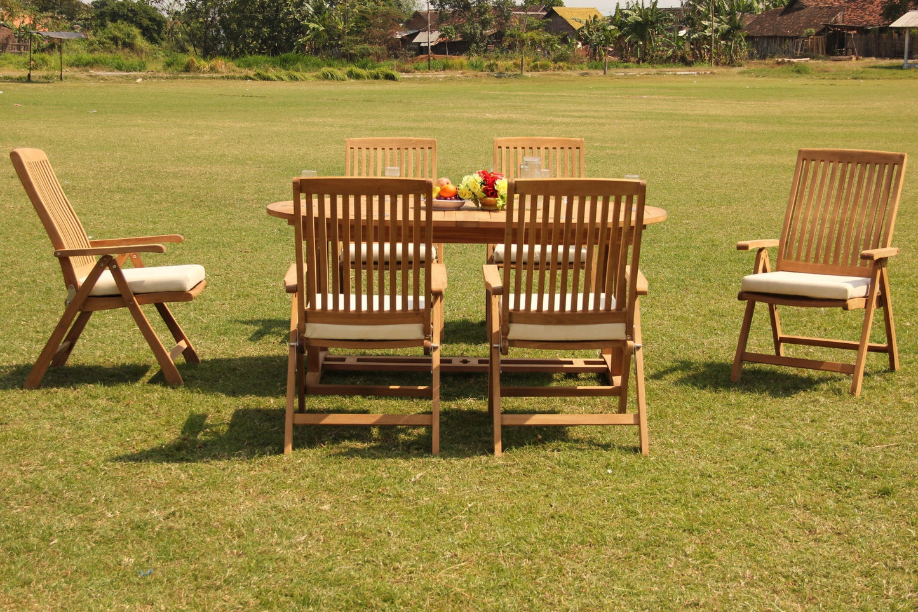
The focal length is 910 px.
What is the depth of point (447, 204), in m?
5.72
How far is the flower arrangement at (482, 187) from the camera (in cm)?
573.0
